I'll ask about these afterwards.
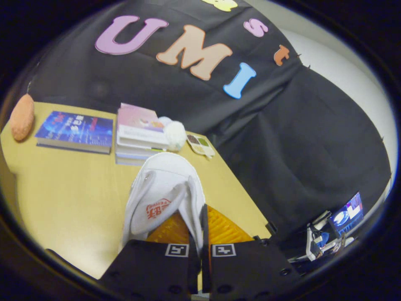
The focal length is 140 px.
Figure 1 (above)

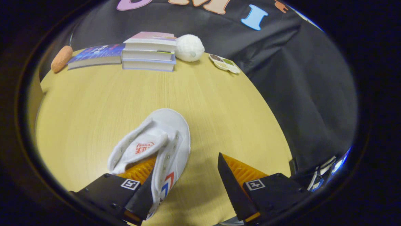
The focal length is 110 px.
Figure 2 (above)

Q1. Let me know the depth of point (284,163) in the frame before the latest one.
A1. 878 millimeters.

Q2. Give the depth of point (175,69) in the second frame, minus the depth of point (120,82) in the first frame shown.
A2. -147 millimeters.

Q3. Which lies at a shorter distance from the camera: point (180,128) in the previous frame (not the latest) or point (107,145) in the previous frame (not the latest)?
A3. Point (107,145) in the previous frame (not the latest).

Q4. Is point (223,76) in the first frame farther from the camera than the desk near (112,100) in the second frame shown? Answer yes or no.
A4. Yes.

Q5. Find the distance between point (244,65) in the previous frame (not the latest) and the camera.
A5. 727 millimeters.

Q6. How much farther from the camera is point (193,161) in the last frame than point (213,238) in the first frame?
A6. 111 millimeters.

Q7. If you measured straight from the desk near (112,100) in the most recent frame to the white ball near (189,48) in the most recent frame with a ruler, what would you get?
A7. 329 millimeters.

